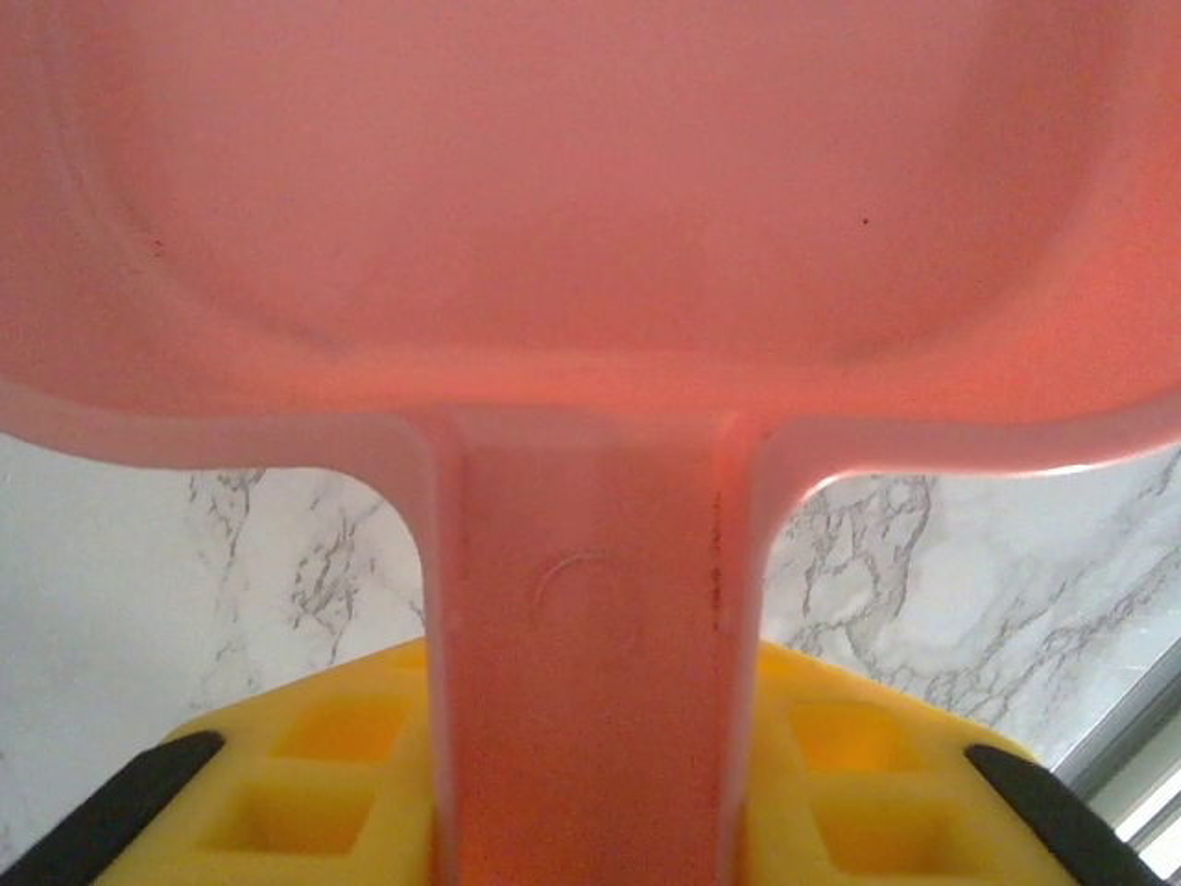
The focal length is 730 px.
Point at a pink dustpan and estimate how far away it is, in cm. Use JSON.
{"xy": [604, 275], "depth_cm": 9.2}
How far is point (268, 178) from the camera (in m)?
0.089
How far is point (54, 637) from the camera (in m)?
0.154
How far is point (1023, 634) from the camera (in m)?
0.185
